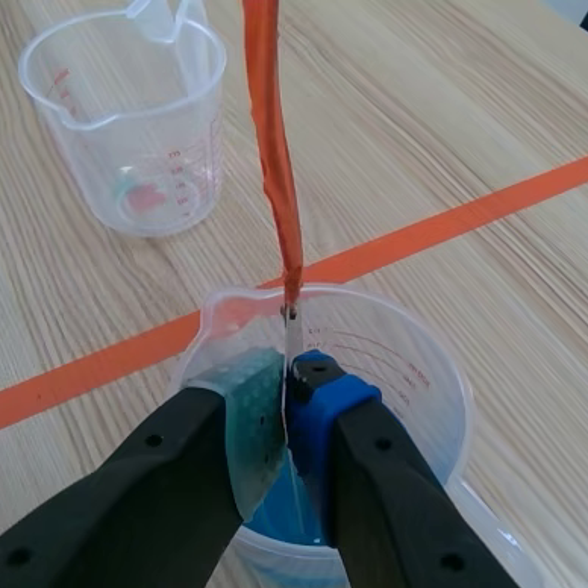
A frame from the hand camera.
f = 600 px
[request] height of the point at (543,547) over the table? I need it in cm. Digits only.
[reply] 0.0
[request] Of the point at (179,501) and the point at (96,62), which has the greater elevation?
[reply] point at (179,501)
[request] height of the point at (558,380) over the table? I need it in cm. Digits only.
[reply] 0.0
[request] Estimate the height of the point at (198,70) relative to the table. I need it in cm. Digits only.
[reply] 6.4
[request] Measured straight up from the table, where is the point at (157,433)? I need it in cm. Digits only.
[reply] 16.5
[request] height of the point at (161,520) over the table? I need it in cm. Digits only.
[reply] 16.5
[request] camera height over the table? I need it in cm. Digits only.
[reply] 25.0
